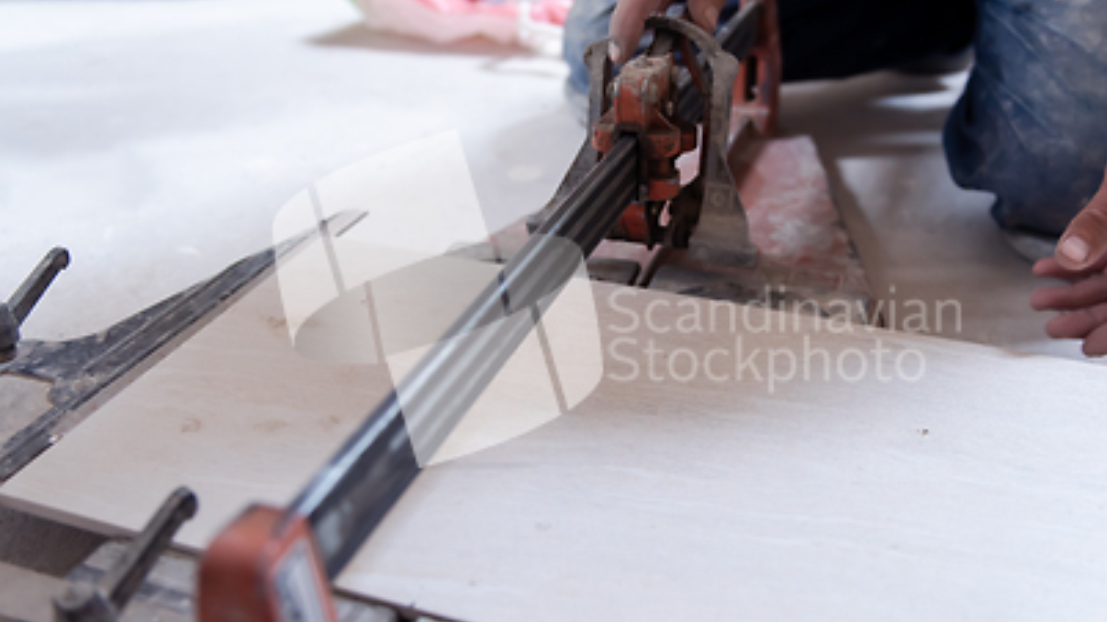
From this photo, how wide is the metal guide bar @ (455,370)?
Approx. 4.2 cm.
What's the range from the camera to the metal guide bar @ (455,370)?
Approx. 78.7 cm.
